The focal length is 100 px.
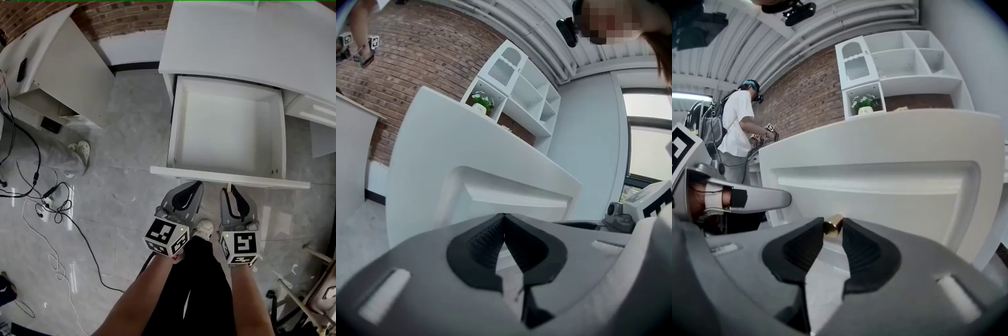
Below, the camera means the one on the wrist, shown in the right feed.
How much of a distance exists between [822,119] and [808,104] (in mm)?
354

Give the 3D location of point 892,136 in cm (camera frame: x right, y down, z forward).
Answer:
(4.7, -2.7, 8.1)

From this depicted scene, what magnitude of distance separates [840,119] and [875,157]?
1089 millimetres

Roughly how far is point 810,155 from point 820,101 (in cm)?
131.5

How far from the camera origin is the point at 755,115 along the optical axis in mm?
1872

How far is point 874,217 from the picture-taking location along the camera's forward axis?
9.6 cm

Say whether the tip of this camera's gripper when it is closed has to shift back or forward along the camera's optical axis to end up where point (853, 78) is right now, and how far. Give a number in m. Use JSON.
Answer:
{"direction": "forward", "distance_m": 0.522}

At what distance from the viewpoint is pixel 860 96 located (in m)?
0.73

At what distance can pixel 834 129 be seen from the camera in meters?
0.10

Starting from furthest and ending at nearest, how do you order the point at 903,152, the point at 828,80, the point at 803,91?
the point at 803,91 > the point at 828,80 > the point at 903,152

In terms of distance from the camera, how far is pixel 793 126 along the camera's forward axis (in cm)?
132.9

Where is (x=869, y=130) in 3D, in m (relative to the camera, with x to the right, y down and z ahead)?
(0.028, -0.035, 0.088)

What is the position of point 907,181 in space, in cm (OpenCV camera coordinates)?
(6.5, 1.3, 8.5)

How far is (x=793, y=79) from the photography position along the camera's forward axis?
1.25m

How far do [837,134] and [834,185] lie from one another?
5.6 centimetres

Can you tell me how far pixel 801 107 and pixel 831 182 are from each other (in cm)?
153.9

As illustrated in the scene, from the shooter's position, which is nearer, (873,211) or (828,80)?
(873,211)

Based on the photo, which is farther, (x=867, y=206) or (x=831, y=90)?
(x=831, y=90)

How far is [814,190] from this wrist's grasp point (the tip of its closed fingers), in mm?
33

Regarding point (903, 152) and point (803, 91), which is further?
point (803, 91)

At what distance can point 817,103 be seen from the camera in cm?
113.0

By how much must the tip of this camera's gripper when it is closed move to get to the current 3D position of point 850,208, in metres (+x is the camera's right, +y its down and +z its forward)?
(0.027, -0.008, -0.002)

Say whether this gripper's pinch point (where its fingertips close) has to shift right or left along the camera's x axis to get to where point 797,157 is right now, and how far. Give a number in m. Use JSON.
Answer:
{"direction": "left", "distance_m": 0.039}

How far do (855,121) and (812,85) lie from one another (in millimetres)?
1581

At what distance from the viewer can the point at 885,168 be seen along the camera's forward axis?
0.299ft

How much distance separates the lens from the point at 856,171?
0.332 ft

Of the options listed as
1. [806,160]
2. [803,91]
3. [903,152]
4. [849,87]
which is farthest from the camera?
[803,91]
